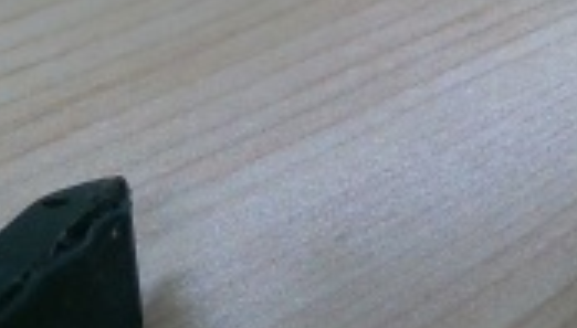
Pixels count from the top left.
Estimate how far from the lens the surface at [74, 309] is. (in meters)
In this image, the depth of the surface at [74, 309] is roughly 0.076 m.
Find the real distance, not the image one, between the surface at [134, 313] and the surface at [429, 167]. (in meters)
The distance separating the surface at [134, 313] and the surface at [429, 167] is roughly 0.050 m.
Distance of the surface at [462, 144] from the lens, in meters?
Looking through the camera, the surface at [462, 144] is about 0.116 m away.
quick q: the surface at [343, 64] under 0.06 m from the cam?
nope
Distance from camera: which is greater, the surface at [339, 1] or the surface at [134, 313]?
When the surface at [339, 1] and the surface at [134, 313] are compared by camera distance, the farther is the surface at [339, 1].
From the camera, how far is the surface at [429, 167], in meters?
The distance between the lens and the surface at [429, 167] is 0.114 m.
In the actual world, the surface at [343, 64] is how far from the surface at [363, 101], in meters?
The 3D distance between the surface at [343, 64] and the surface at [363, 101] comes to 0.008 m.
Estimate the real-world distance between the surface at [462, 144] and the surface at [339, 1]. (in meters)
A string stretched from the surface at [462, 144] to the surface at [339, 1] would measure 0.036 m.
